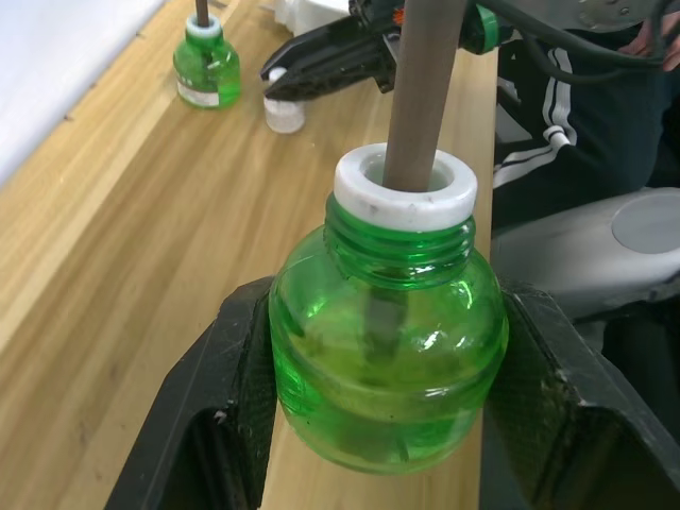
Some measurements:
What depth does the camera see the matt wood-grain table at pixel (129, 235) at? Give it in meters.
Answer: 0.249
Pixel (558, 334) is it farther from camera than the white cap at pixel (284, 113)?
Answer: No.
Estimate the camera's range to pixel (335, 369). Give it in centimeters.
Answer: 6.8
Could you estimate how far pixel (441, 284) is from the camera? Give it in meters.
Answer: 0.066
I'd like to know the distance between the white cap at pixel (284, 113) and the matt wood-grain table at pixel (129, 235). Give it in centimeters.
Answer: 12.7
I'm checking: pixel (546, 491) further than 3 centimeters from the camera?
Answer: Yes.
